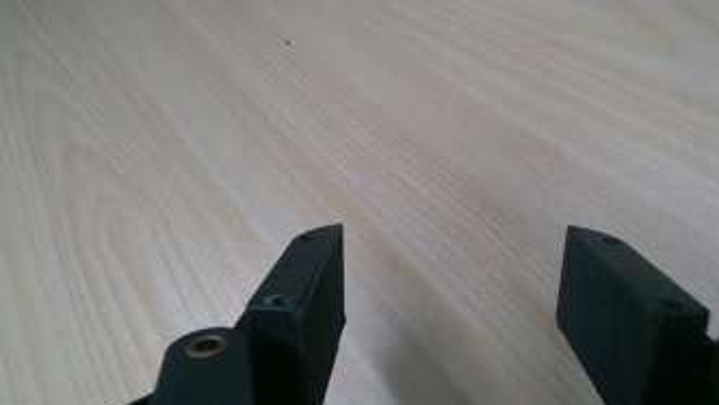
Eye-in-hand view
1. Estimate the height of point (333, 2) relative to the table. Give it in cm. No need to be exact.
0 cm
